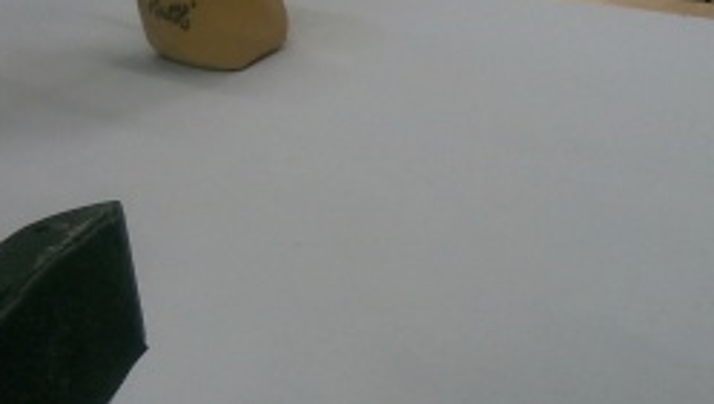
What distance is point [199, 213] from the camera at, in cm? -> 25.0
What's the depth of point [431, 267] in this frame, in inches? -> 8.3
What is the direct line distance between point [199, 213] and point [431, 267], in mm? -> 97
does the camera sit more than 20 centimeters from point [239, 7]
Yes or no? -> yes
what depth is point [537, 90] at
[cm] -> 31.9
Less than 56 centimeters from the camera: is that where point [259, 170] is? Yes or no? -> yes
